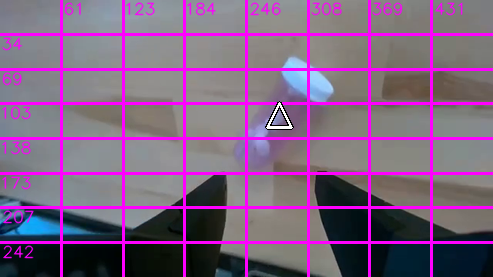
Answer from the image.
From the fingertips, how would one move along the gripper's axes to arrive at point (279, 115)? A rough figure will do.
The three-part move needed to put the fingertips on point (279, 115) is 0 inches to the right, 1 inch up and 2 inches forward.
